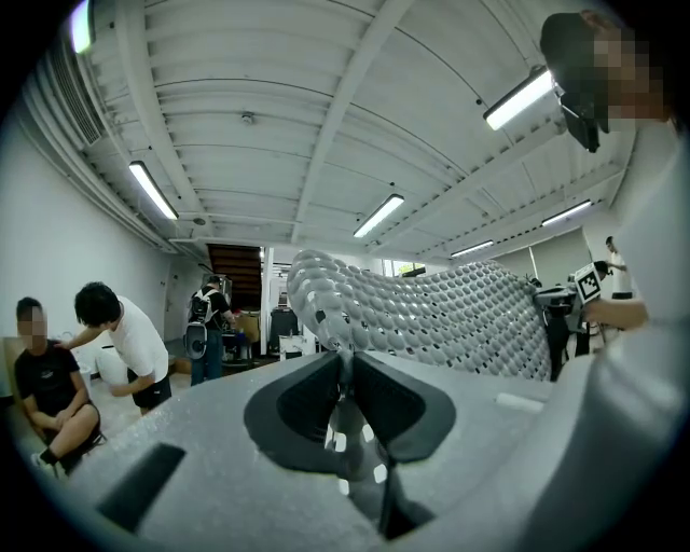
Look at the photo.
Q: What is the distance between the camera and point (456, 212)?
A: 2.57 m
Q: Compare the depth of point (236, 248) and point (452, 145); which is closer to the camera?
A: point (452, 145)
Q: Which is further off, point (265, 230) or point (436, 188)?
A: point (265, 230)
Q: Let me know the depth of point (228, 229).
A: 2.70 m
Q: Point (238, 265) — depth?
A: 3.42 m
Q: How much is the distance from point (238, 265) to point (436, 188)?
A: 4.17 m
